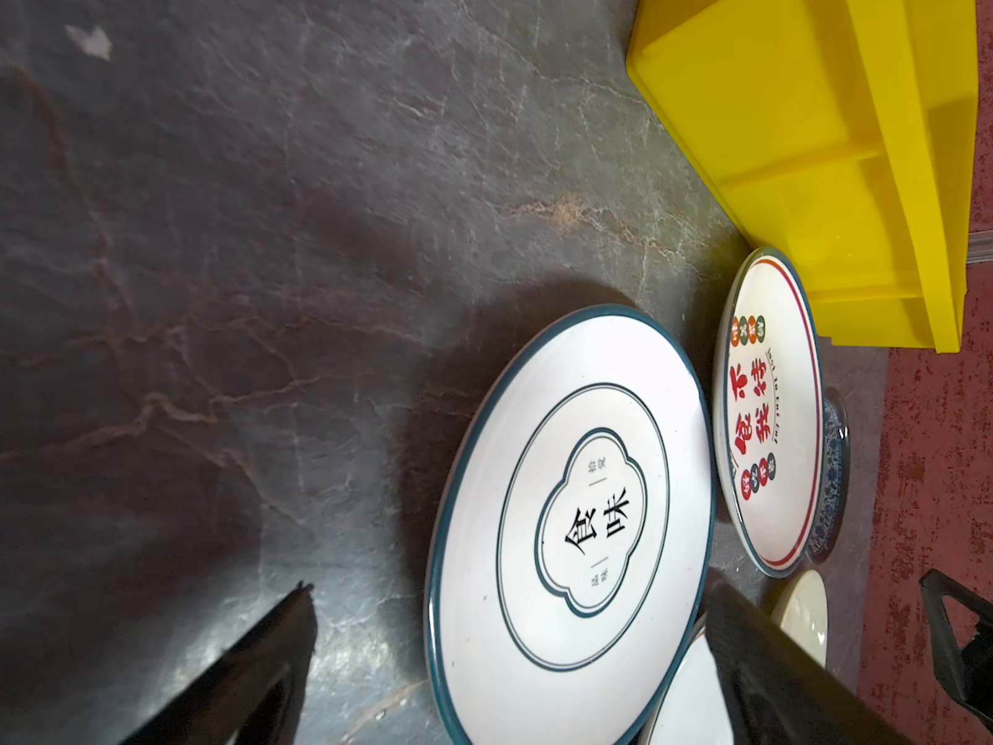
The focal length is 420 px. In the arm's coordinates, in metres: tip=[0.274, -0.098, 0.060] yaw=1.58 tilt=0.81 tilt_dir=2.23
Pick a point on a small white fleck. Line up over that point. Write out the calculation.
Small white fleck: at (91, 42)
Spot straight below the gripper: (430, 559)
Offset right in the image ≈ -0.070 m
Offset up in the image ≈ 0.116 m
Image right, in the arm's axes = (cos(yaw), sin(yaw)) = (cos(1.58), sin(1.58)) = (-0.009, 1.000)
Image up, in the arm's axes = (-sin(yaw), cos(yaw)) = (-1.000, -0.009)
Move = offset right * image right + offset up * image up = -0.070 * (-0.009, 1.000) + 0.116 * (-1.000, -0.009) = (-0.115, -0.071) m
Target = tip + move = (0.274, -0.098) + (-0.115, -0.071) = (0.159, -0.169) m
Length of the move = sqrt((-0.115)^2 + (-0.071)^2) = 0.135 m
Lined up before moving (within 0.02 m)? 0.135 >= 0.02, so no
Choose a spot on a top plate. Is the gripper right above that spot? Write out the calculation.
Top plate: at (575, 518)
Spot straight below the gripper: (430, 559)
Offset right in the image ≈ 0.078 m
Offset up in the image ≈ -0.011 m (measured in the arm's xy plane; from this camera angle, the point appears above the landing spot)
Image right, in the arm's axes = (cos(yaw), sin(yaw)) = (cos(1.58), sin(1.58)) = (-0.009, 1.000)
Image up, in the arm's axes = (-sin(yaw), cos(yaw)) = (-1.000, -0.009)
Move = offset right * image right + offset up * image up = 0.078 * (-0.009, 1.000) + (-0.011) * (-1.000, -0.009) = (0.010, 0.078) m
Target = tip + move = (0.274, -0.098) + (0.010, 0.078) = (0.284, -0.020) m
Length of the move = sqrt(0.010^2 + 0.078^2) = 0.079 m
Lined up (within 0.02 m)? 0.079 >= 0.02, so no
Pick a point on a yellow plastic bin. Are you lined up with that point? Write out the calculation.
Yellow plastic bin: at (811, 102)
Spot straight below the gripper: (430, 559)
Offset right in the image ≈ 0.161 m
Offset up in the image ≈ 0.160 m
Image right, in the arm's axes = (cos(yaw), sin(yaw)) = (cos(1.58), sin(1.58)) = (-0.009, 1.000)
Image up, in the arm's axes = (-sin(yaw), cos(yaw)) = (-1.000, -0.009)
Move = offset right * image right + offset up * image up = 0.161 * (-0.009, 1.000) + 0.160 * (-1.000, -0.009) = (-0.161, 0.160) m
Target = tip + move = (0.274, -0.098) + (-0.161, 0.160) = (0.113, 0.062) m
Length of the move = sqrt((-0.161)^2 + 0.160^2) = 0.227 m
Lined up (within 0.02 m)? 0.227 >= 0.02, so no
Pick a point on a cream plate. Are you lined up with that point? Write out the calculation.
Cream plate: at (691, 717)
Spot straight below the gripper: (430, 559)
Offset right in the image ≈ 0.190 m
Offset up in the image ≈ -0.153 m
Image right, in the arm's axes = (cos(yaw), sin(yaw)) = (cos(1.58), sin(1.58)) = (-0.009, 1.000)
Image up, in the arm's axes = (-sin(yaw), cos(yaw)) = (-1.000, -0.009)
Move = offset right * image right + offset up * image up = 0.190 * (-0.009, 1.000) + (-0.153) * (-1.000, -0.009) = (0.151, 0.191) m
Target = tip + move = (0.274, -0.098) + (0.151, 0.191) = (0.425, 0.093) m
Length of the move = sqrt(0.151^2 + 0.191^2) = 0.243 m
Lined up (within 0.02 m)? 0.243 >= 0.02, so no
